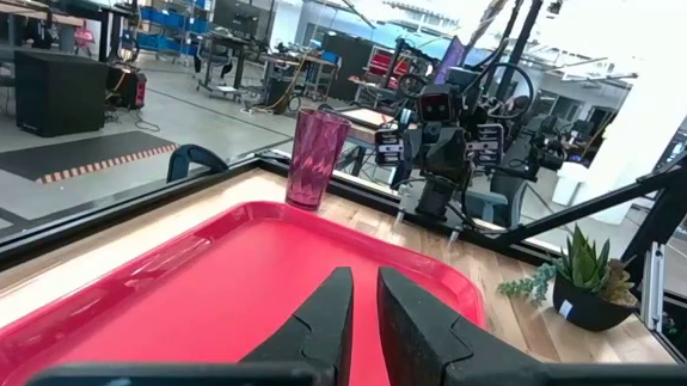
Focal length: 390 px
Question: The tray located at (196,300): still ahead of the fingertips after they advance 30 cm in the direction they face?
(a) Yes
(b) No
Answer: b

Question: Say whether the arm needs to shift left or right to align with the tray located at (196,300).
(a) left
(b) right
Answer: a

